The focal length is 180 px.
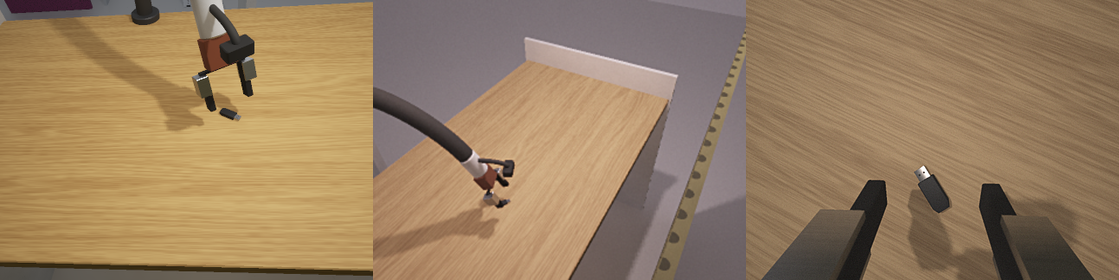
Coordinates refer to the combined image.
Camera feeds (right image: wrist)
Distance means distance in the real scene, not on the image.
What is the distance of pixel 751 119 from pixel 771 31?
0.342ft

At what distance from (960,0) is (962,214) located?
218mm

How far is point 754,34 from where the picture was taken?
20.6cm

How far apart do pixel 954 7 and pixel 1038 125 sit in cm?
14.7

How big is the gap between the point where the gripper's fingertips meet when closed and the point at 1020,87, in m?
0.13

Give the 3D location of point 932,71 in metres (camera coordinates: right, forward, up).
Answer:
(0.000, 0.183, 0.071)

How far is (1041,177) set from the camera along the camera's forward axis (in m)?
0.17

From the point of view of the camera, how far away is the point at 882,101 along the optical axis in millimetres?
187

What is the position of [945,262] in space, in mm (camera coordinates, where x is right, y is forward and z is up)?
(13, 175, -122)

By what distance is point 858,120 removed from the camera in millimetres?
189

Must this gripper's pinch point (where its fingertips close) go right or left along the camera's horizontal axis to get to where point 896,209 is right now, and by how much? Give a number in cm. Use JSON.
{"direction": "left", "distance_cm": 3.7}

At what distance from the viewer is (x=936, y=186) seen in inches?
6.67

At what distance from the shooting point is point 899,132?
7.26 inches

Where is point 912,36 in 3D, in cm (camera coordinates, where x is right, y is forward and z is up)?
(-2.1, 18.6, 10.9)

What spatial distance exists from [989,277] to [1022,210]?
0.238ft

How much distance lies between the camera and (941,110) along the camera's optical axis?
0.593ft

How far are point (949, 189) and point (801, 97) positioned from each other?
19.2 cm

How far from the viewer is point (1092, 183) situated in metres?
0.16

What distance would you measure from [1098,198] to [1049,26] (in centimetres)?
17.0

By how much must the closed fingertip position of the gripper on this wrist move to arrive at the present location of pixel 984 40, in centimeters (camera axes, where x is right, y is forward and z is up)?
(5.2, 4.9, 14.0)

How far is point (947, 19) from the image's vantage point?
183 millimetres
